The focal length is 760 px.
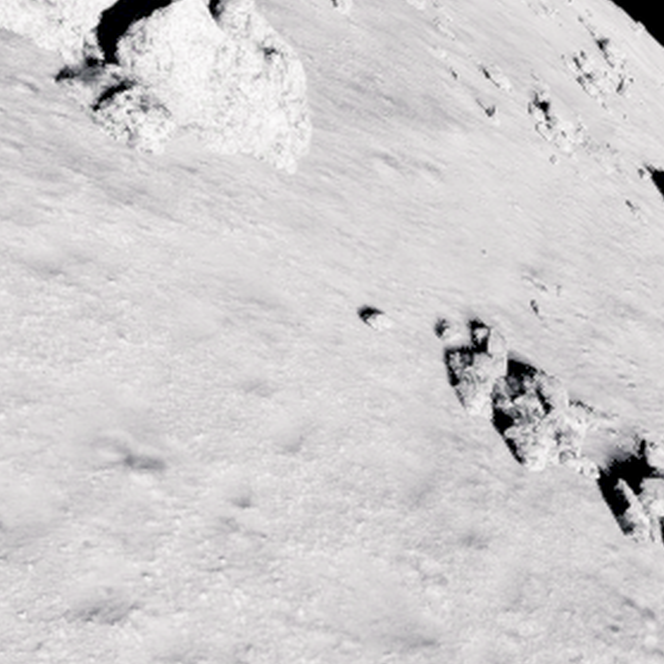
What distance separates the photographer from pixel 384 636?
980cm

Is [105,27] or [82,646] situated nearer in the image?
[82,646]

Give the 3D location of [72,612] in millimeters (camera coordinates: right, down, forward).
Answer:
(-2555, 2858, 8213)

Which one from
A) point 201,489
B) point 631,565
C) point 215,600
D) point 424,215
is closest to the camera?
point 215,600

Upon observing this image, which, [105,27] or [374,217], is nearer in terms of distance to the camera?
[105,27]

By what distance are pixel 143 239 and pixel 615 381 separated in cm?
1189

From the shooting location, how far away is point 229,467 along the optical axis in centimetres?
1052

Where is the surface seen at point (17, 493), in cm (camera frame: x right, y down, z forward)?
(-331, 175, 885)

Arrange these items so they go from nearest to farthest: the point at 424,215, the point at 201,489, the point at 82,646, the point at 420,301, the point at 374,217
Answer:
the point at 82,646 < the point at 201,489 < the point at 420,301 < the point at 374,217 < the point at 424,215

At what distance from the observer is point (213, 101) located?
598 inches

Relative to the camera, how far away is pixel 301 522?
34.4 ft

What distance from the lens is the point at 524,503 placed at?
13.2 m

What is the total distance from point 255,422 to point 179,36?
7524 mm

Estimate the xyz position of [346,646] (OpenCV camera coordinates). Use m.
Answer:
(0.24, 3.87, 9.43)

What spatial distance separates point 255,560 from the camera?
969 cm

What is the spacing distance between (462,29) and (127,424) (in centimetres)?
2449

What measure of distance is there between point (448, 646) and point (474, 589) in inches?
47.5

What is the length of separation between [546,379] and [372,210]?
5487 millimetres

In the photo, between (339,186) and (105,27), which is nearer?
(105,27)

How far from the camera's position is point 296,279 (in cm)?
1424

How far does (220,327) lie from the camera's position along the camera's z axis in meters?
12.3

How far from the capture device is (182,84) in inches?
590

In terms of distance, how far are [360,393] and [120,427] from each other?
4.28 m
